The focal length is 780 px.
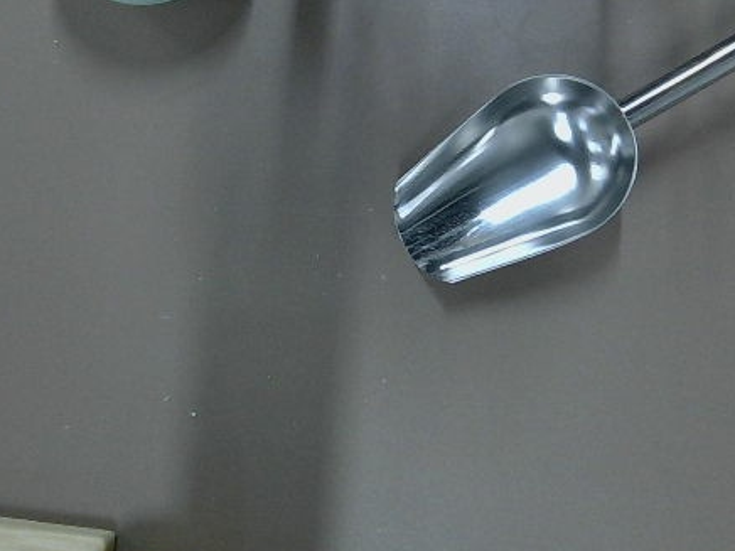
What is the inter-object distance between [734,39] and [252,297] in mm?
318

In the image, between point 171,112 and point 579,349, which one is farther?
point 171,112

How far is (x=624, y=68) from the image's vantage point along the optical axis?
0.48 metres

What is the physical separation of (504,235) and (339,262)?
4.09 inches

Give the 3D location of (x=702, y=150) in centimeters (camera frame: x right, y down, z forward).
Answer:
(20.6, -7.7, 47.2)

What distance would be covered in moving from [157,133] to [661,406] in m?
0.36

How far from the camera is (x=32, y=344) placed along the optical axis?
499mm

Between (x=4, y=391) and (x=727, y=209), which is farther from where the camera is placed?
(x=4, y=391)

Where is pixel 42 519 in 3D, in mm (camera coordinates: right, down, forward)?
(-197, 148, 487)

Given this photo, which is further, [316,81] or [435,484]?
[316,81]

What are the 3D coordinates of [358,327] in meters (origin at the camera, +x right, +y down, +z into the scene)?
(-0.006, 0.032, 0.481)

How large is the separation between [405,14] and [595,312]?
0.23m

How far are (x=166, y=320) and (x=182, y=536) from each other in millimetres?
130

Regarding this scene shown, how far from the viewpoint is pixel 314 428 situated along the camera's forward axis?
47.7 centimetres

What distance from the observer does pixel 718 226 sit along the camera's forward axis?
1.531ft

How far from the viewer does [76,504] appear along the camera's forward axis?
48.6 centimetres

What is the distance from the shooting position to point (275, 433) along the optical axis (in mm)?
479

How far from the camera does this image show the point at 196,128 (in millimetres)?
503

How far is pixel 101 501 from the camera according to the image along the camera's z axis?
1.591ft

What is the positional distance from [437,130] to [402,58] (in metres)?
0.05

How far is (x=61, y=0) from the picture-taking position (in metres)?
0.52
